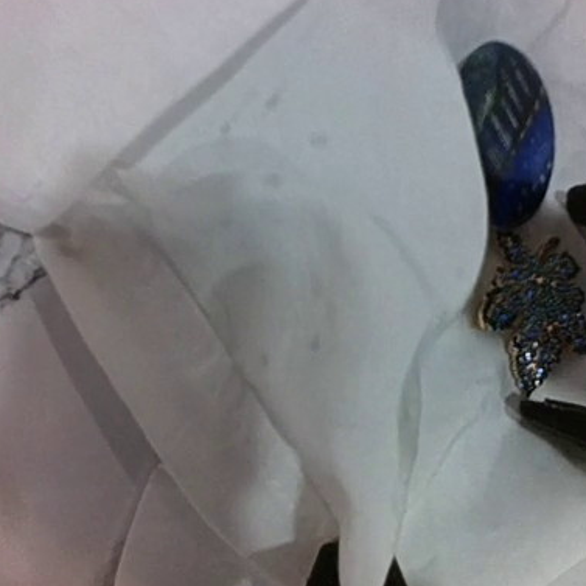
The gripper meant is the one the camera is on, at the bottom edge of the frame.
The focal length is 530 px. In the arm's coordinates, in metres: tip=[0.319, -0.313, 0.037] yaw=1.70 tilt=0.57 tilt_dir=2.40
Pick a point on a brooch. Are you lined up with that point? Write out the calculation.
Brooch: at (533, 300)
Where the gripper would land: (330, 538)
Gap right in the picture ≈ 0.057 m
Gap up in the picture ≈ 0.048 m
Picture right, in the arm's axes = (cos(yaw), sin(yaw)) = (cos(1.70), sin(1.70)) = (-0.129, 0.992)
Picture up, in the arm's axes = (-sin(yaw), cos(yaw)) = (-0.992, -0.129)
Move = gap right × picture right + gap up × picture up = 0.057 × (-0.129, 0.992) + 0.048 × (-0.992, -0.129) = (-0.055, 0.050) m
Target = tip + move = (0.319, -0.313) + (-0.055, 0.050) = (0.264, -0.263) m
Length of the move = √((-0.055)² + 0.050²) = 0.074 m
Lined up (within 0.02 m)? 0.074 ≥ 0.02, so no
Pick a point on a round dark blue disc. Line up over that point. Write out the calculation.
Round dark blue disc: at (505, 95)
Where the gripper would land: (330, 538)
Gap right in the picture ≈ 0.044 m
Gap up in the picture ≈ 0.097 m
Picture right, in the arm's axes = (cos(yaw), sin(yaw)) = (cos(1.70), sin(1.70)) = (-0.129, 0.992)
Picture up, in the arm's axes = (-sin(yaw), cos(yaw)) = (-0.992, -0.129)
Move = gap right × picture right + gap up × picture up = 0.044 × (-0.129, 0.992) + 0.097 × (-0.992, -0.129) = (-0.102, 0.031) m
Target = tip + move = (0.319, -0.313) + (-0.102, 0.031) = (0.217, -0.282) m
Length of the move = √((-0.102)² + 0.031²) = 0.107 m
Lined up before moving (within 0.02 m)? 0.107 ≥ 0.02, so no
